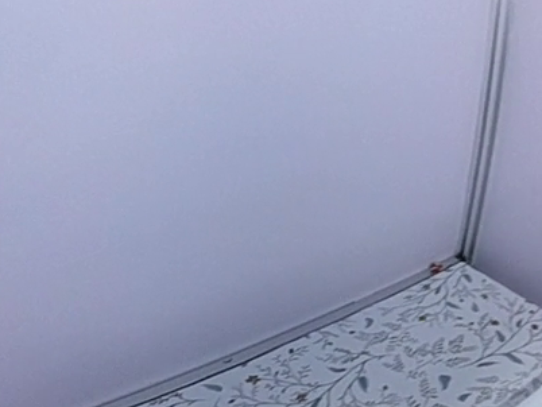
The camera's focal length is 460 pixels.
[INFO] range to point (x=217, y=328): 65.3 cm.
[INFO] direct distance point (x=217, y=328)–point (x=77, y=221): 26.9 cm.
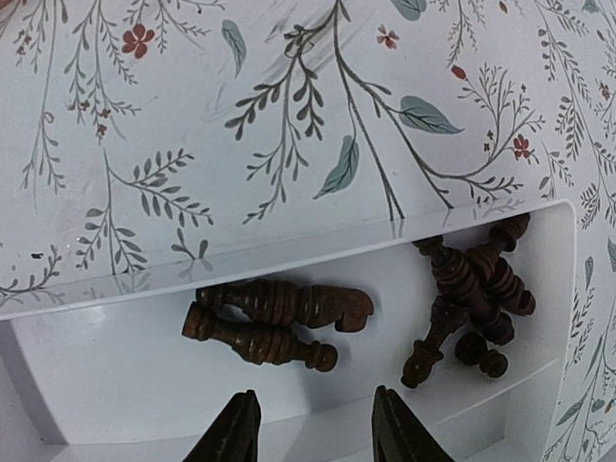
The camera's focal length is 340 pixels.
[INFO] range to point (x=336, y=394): 13.8 cm.
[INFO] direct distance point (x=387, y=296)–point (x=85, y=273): 12.3 cm.
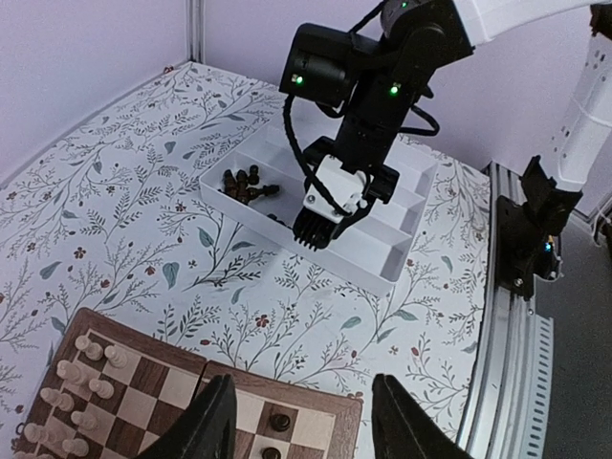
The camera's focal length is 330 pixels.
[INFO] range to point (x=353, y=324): 33.5 cm.
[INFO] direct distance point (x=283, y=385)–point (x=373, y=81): 27.4 cm.
